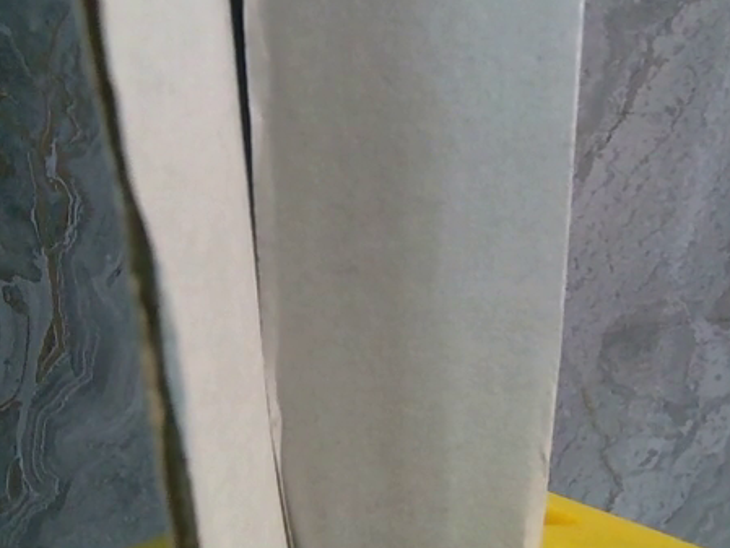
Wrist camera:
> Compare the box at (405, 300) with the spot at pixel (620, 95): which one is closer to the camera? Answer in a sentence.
Measured from the camera, the closer of the box at (405, 300) and the spot at pixel (620, 95) is the box at (405, 300).
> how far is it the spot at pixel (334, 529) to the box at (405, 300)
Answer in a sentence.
Going straight from the spot at pixel (334, 529) to the box at (405, 300) covers 0.024 meters.
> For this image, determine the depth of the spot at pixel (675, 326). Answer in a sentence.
The estimated depth of the spot at pixel (675, 326) from the camera is 0.186 meters.
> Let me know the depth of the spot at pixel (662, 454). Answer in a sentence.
Looking through the camera, the spot at pixel (662, 454) is about 0.196 meters away.
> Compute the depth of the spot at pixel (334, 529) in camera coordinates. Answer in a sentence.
From where the picture was taken, the spot at pixel (334, 529) is about 0.062 meters away.
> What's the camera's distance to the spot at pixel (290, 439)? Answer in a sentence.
The distance between the lens and the spot at pixel (290, 439) is 0.061 meters.
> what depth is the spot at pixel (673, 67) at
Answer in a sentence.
The spot at pixel (673, 67) appears at a camera distance of 0.170 meters.
